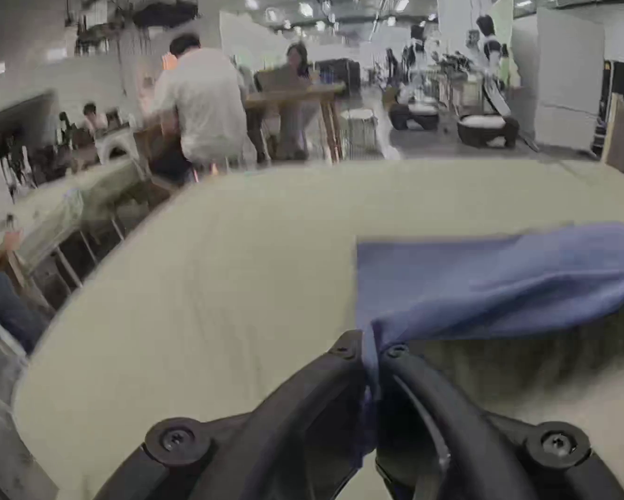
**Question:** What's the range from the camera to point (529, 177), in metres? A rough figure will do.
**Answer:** 0.7

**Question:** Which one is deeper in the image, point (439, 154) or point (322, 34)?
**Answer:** point (322, 34)

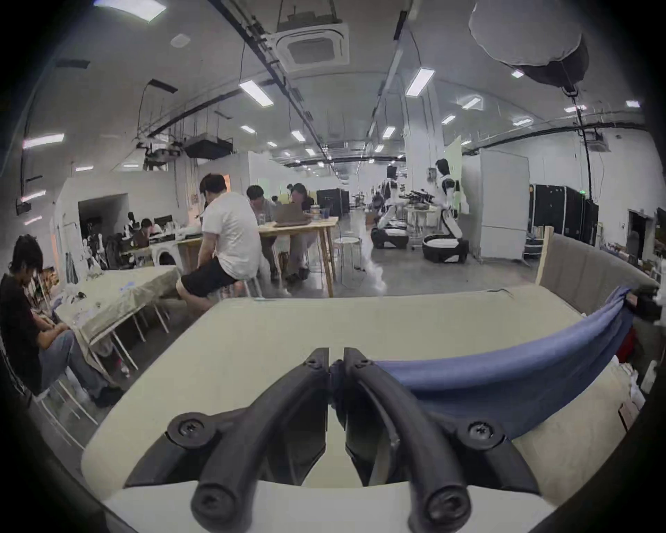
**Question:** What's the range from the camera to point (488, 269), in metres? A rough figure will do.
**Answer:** 2.3

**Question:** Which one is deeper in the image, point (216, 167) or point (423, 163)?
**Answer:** point (216, 167)

